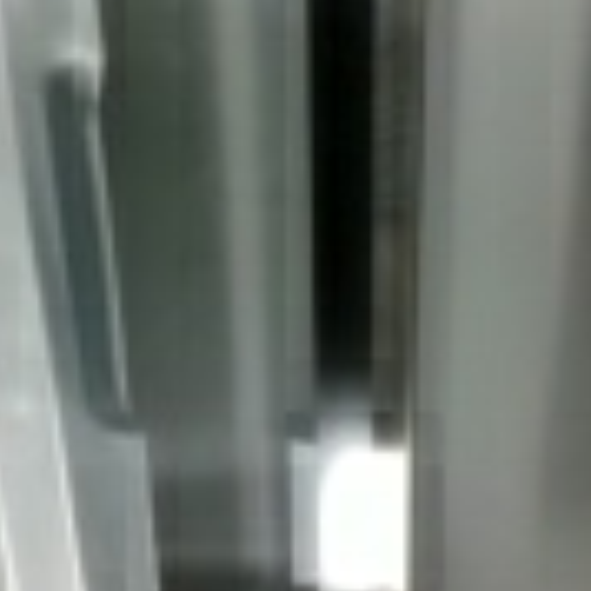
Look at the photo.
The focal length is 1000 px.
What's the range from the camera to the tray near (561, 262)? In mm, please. 319
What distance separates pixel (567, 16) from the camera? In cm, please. 29.0
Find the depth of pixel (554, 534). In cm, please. 36.0
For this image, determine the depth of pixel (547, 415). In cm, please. 34.4
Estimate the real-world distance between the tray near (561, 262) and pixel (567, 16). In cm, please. 7.6
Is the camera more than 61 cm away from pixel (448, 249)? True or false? false
